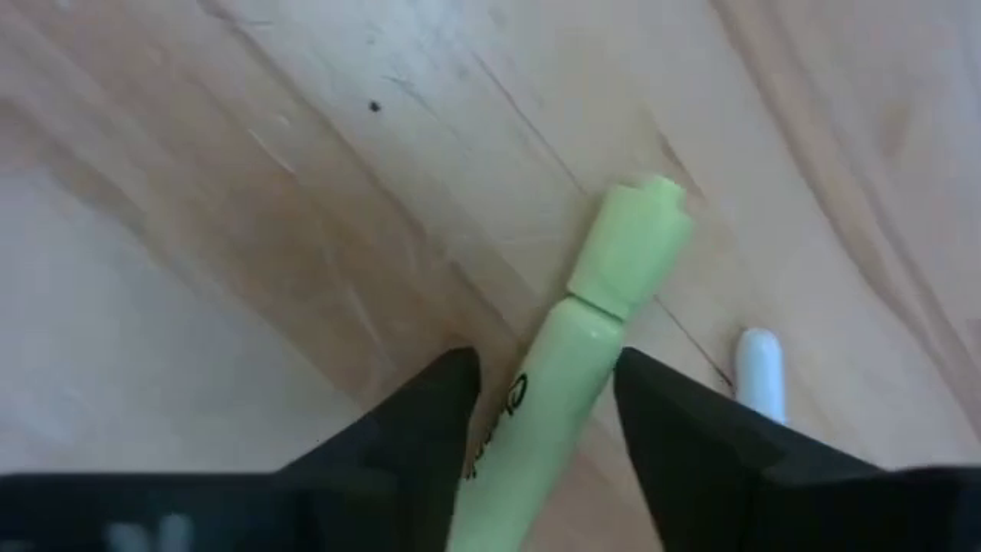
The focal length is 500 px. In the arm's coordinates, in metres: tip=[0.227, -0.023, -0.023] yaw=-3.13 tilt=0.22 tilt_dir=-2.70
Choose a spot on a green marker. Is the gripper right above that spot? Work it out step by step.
Green marker: pixel (641, 227)
Where the gripper would land: (540, 362)
Offset right in the picture ≈ 0.012 m
Offset up in the picture ≈ 0.032 m
Picture right, in the arm's axes = (cos(yaw), sin(yaw)) = (cos(-3.13), sin(-3.13)) = (-1.000, -0.012)
Picture up, in the arm's axes = (-sin(yaw), cos(yaw)) = (0.012, -1.000)
Move = offset right · picture right + offset up · picture up = 0.012 · (-1.000, -0.012) + 0.032 · (0.012, -1.000) = (-0.012, -0.032) m
Target = tip + move = (0.227, -0.023) + (-0.012, -0.032) = (0.215, -0.055) m
Length of the move = √((-0.012)² + (-0.032)²) = 0.034 m
Lined up (within 0.02 m)? 0.034 ≥ 0.02, so no
